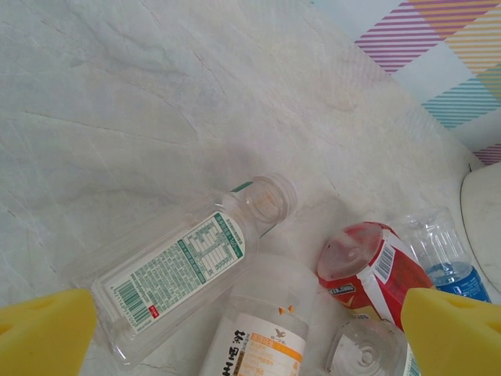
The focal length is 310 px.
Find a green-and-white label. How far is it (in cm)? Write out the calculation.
Position in the image: (160, 281)
Opposite edges: (120, 309), (239, 228)
Span in the image = √((239 − 120)² + (309 − 228)²) = 144 px
Physical span ≈ 7.5 cm
Depth = focal length × physical span / span in the image = 310 × 7.5 / 144 = 16.1 cm
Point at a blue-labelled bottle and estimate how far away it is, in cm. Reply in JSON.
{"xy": [428, 231], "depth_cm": 31.8}
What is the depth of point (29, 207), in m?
0.178
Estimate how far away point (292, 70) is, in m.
0.350
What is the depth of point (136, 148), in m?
0.223
